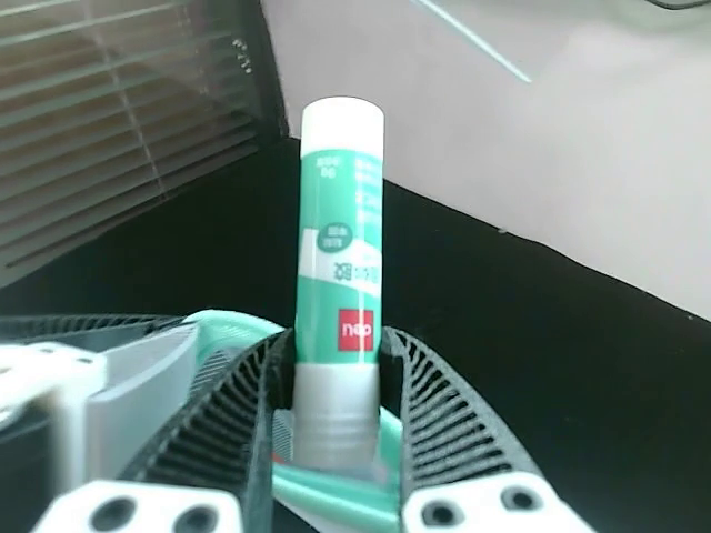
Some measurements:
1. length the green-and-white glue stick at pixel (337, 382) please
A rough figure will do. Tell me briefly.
Around 97mm long.
